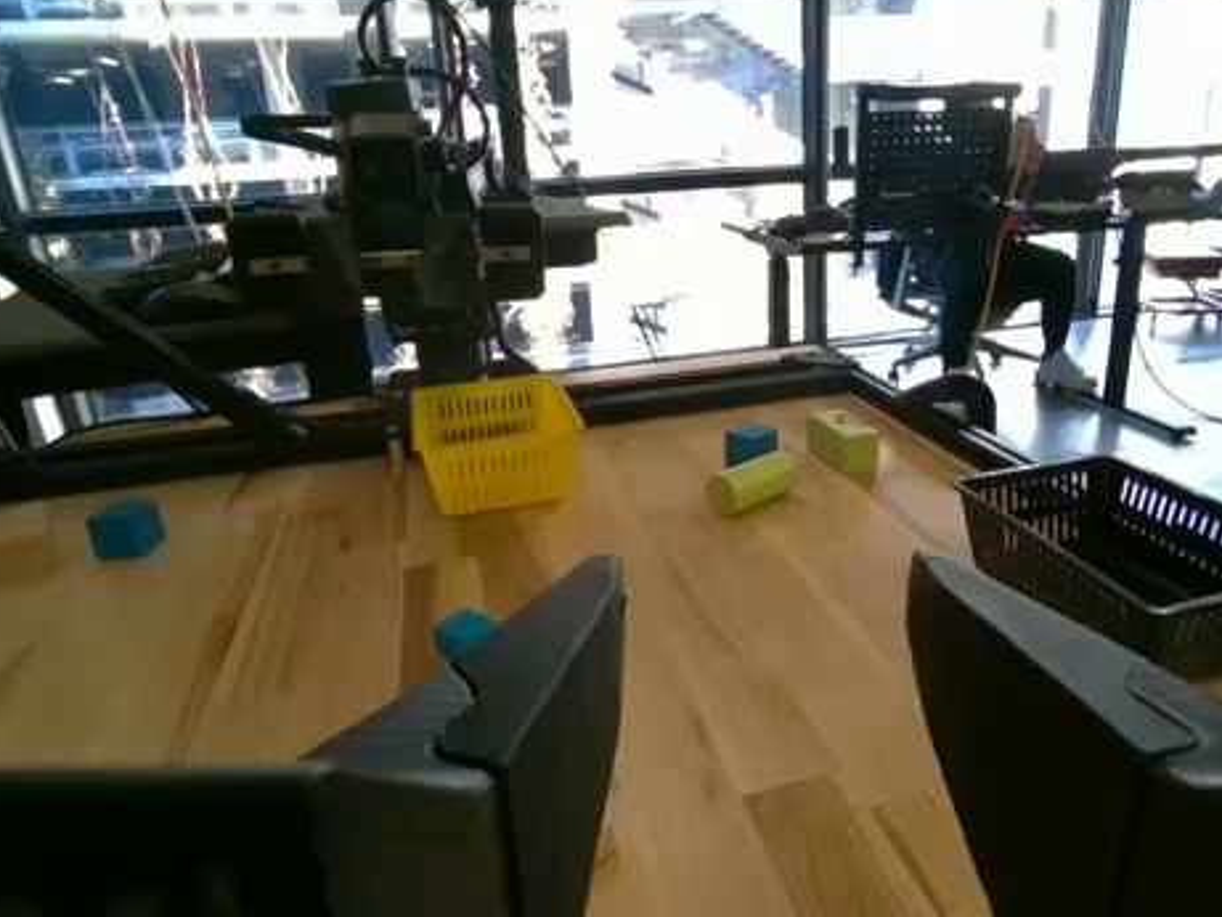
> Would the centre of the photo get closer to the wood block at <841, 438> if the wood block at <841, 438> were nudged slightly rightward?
no
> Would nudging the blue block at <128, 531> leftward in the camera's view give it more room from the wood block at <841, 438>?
yes
